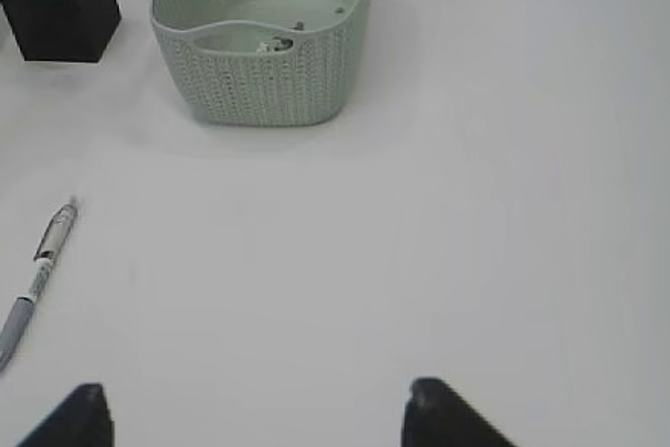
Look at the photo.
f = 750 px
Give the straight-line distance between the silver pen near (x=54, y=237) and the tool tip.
approx 41.6 centimeters
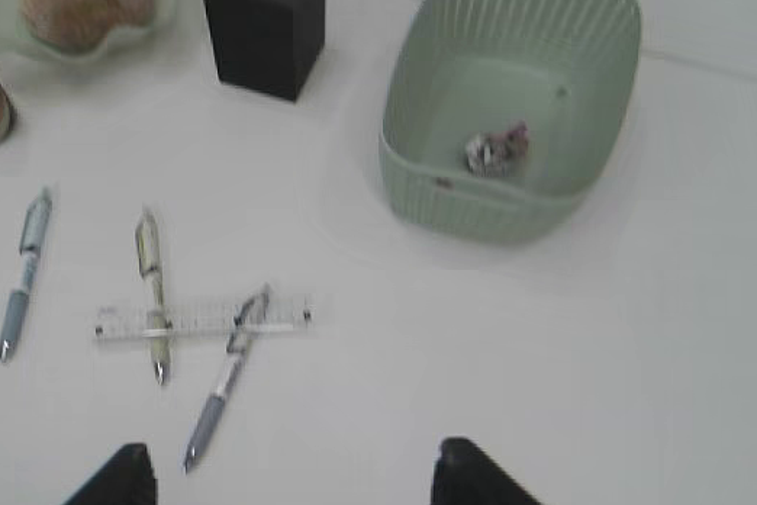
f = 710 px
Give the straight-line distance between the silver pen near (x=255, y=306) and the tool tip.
approx 39.8 centimeters
